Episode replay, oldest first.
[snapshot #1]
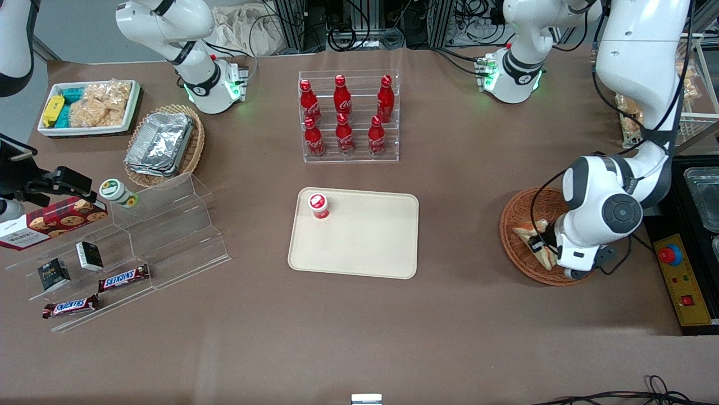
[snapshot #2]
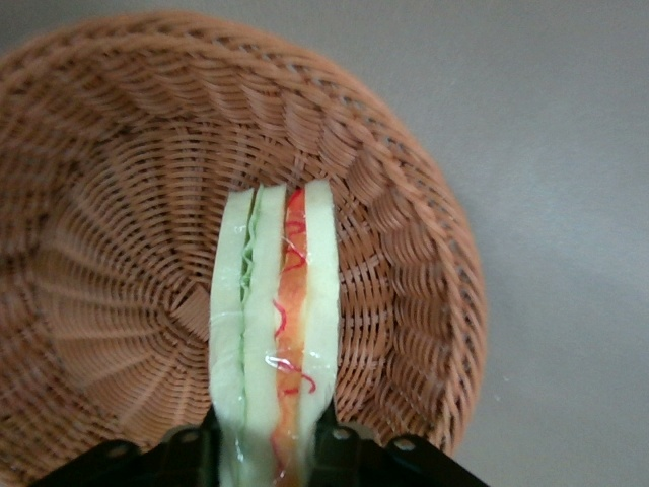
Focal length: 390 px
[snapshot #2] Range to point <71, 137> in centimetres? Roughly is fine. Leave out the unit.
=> 20
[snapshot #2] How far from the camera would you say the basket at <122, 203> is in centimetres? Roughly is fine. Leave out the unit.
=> 21
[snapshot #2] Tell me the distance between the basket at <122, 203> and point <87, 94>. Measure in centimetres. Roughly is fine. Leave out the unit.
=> 6
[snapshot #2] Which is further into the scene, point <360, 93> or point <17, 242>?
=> point <17, 242>
